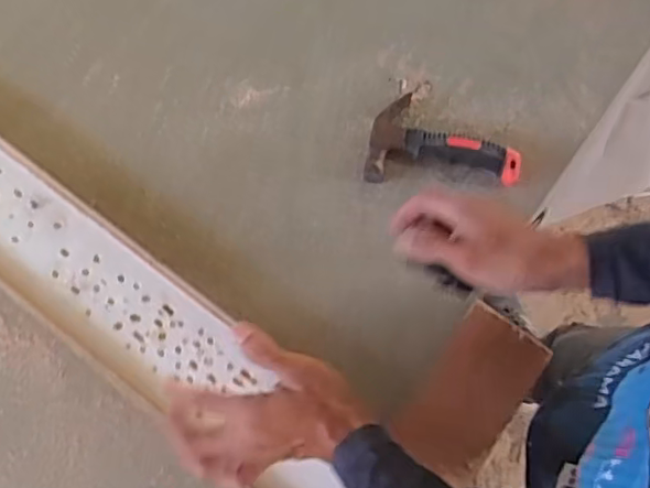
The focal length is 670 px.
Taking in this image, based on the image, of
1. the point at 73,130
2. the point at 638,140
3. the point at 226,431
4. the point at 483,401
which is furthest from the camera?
the point at 638,140

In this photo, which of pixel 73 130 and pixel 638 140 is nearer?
pixel 73 130

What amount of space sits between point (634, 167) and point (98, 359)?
1.11m

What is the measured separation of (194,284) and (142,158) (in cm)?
14.9

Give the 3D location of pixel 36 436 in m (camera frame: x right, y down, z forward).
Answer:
(-0.266, 0.178, 0.629)

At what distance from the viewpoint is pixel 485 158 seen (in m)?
0.68

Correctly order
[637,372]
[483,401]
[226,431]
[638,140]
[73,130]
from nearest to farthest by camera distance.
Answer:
1. [637,372]
2. [226,431]
3. [483,401]
4. [73,130]
5. [638,140]

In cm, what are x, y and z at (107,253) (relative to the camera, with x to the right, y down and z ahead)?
(-21.3, 0.9, 66.0)

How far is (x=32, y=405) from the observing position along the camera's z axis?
25.07 inches

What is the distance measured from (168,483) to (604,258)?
42.0 cm

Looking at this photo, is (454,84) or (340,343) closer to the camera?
(340,343)

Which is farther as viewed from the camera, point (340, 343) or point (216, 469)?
point (340, 343)

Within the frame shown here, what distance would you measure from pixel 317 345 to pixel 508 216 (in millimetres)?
240

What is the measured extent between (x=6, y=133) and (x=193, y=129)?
19.7cm

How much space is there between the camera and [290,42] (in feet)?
2.50

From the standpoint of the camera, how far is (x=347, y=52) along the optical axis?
75.2 cm

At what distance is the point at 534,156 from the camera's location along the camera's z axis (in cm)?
69.6

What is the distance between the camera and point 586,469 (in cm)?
44.5

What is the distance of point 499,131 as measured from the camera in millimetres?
712

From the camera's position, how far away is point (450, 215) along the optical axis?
1.733 feet

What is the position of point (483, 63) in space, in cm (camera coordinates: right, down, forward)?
(18.0, -20.5, 75.2)

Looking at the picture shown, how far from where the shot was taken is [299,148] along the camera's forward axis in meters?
0.71

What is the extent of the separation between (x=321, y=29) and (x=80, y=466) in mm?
519
